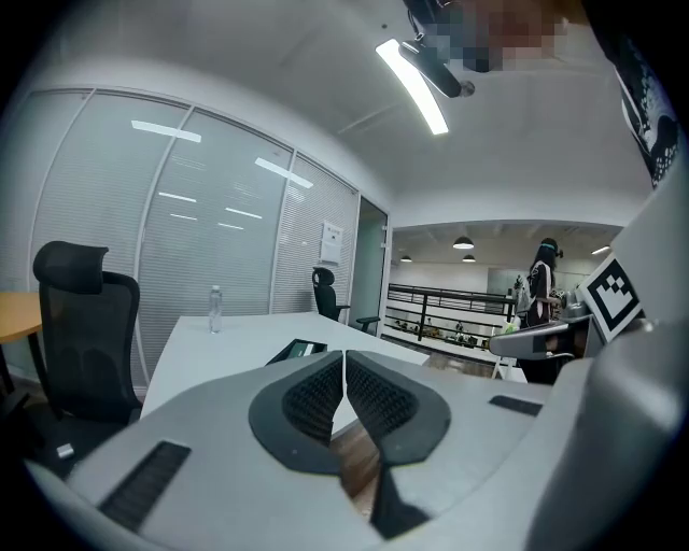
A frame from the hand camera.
Question: Which is farther out, the spot at pixel (430, 347) or the spot at pixel (333, 259)?
Answer: The spot at pixel (430, 347).

Question: Estimate the true distance between the spot at pixel (221, 145) and the spot at pixel (430, 347).
Answer: ~3.68m.

Question: In this picture, how far from the camera is the spot at pixel (452, 212)?
Answer: ~2.20m.

Question: What is the depth value of the spot at pixel (266, 319)?
Answer: ~1.03m.

